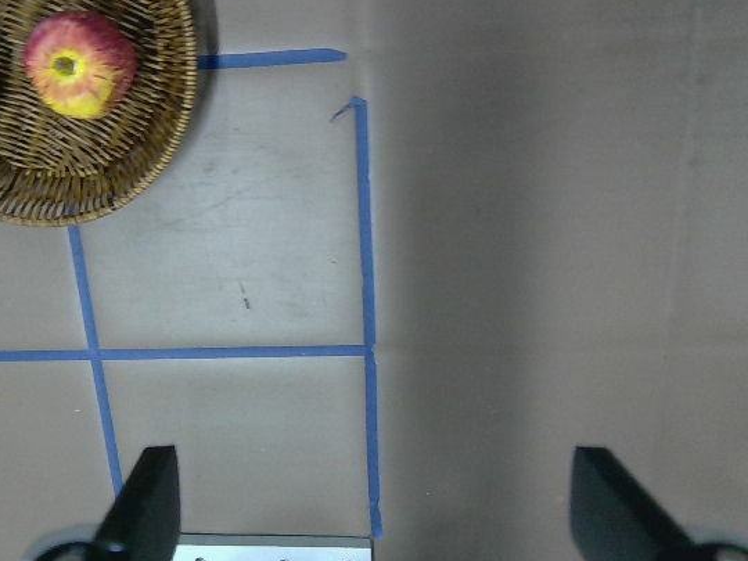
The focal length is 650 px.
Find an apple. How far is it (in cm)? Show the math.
Pixel: (81, 65)
Edges: (42, 99), (115, 25)
Span in pixels = √((115 − 42)² + (99 − 25)²) = 104 px
Physical span ≈ 6.8 cm
Depth = focal length × physical span ÷ span in pixels = 650 × 6.8 ÷ 104 = 42.5 cm
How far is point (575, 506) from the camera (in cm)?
13.7
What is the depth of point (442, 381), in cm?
54.5
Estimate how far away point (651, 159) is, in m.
0.481
